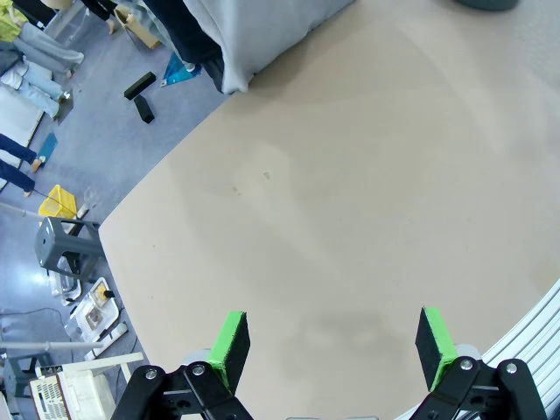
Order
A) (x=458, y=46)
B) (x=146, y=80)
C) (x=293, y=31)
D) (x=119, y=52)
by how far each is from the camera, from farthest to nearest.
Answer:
(x=119, y=52)
(x=146, y=80)
(x=293, y=31)
(x=458, y=46)

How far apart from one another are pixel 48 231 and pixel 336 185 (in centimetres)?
173.8

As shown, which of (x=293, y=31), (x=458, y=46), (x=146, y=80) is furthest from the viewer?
(x=146, y=80)

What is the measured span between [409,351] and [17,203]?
3.683m

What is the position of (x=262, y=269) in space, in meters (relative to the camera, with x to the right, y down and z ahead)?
(-0.024, 0.081, 0.454)

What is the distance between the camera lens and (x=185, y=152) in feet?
1.847

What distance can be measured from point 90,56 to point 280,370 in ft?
11.428

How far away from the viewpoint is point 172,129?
1.799 m

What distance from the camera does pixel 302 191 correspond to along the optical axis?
45.9 cm

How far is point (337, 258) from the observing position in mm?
417

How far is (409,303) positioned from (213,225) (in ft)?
1.038

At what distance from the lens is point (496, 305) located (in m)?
0.324

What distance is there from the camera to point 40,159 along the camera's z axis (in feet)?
7.795

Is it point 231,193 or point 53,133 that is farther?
point 53,133

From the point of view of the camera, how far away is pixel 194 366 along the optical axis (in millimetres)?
93

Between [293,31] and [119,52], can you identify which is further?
[119,52]

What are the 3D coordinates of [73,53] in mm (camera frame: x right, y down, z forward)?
(-2176, -1696, 2537)

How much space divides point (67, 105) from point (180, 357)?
308.5 cm

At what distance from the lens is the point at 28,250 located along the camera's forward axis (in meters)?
2.178

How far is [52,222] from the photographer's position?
4.927 feet

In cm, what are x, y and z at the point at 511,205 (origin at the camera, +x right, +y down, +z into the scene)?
(31.1, -1.2, 34.3)

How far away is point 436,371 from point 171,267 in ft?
1.605

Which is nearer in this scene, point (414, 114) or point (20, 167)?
point (414, 114)
